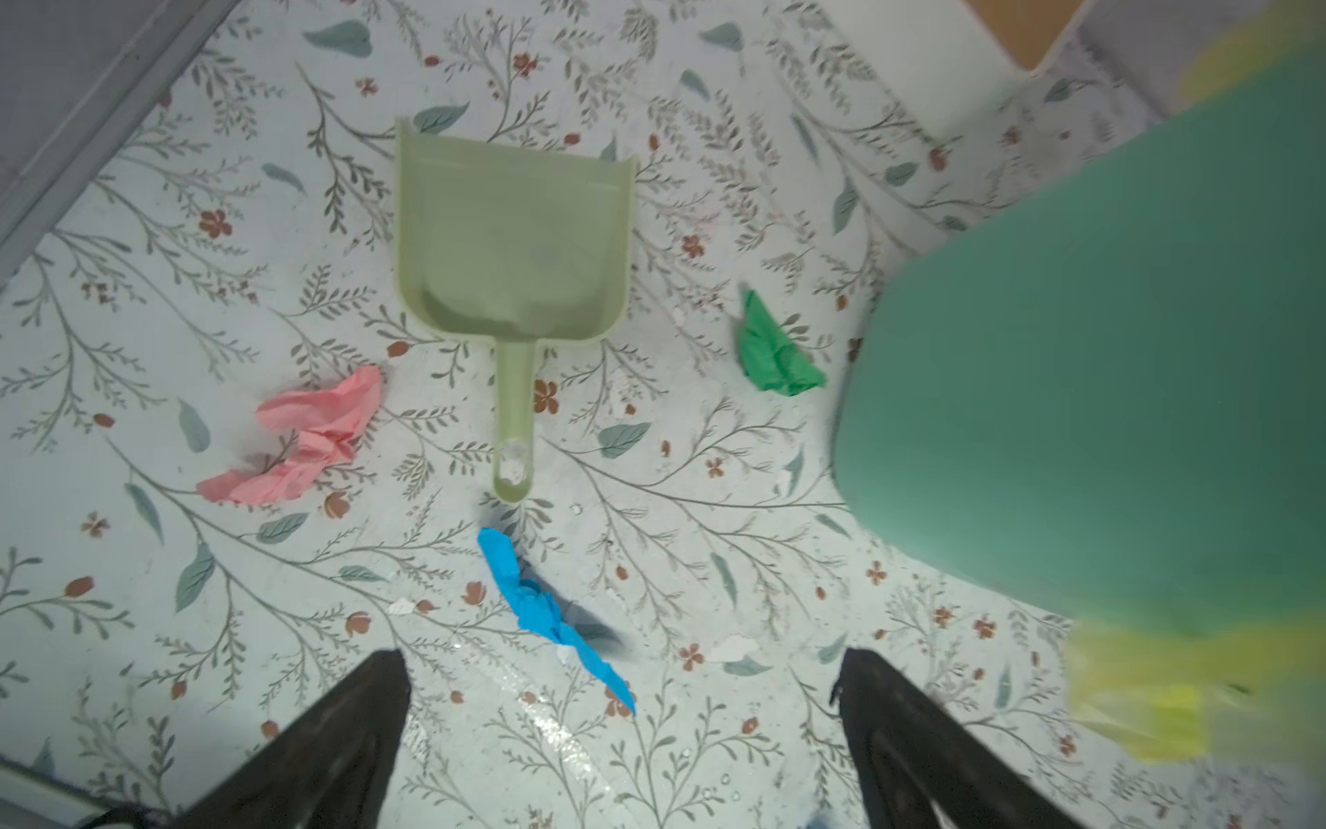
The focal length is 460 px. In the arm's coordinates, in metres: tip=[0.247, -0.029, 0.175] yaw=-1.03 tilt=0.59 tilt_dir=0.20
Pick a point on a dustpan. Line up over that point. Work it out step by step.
Dustpan: at (513, 237)
Going straight down, the gripper lands at: (551, 537)
Offset right in the image ≈ -0.023 m
Offset up in the image ≈ 0.157 m
Image right, in the arm's axes = (cos(yaw), sin(yaw)) = (cos(-1.03), sin(-1.03)) = (0.515, -0.857)
Image up, in the arm's axes = (-sin(yaw), cos(yaw)) = (0.857, 0.515)
Move = offset right × image right + offset up × image up = -0.023 × (0.515, -0.857) + 0.157 × (0.857, 0.515) = (0.123, 0.101) m
Target = tip + move = (0.247, -0.029) + (0.123, 0.101) = (0.370, 0.072) m
Distance to move = √(0.123² + 0.101²) = 0.159 m
Already lined up (within 0.02 m)? 0.159 ≥ 0.02, so no
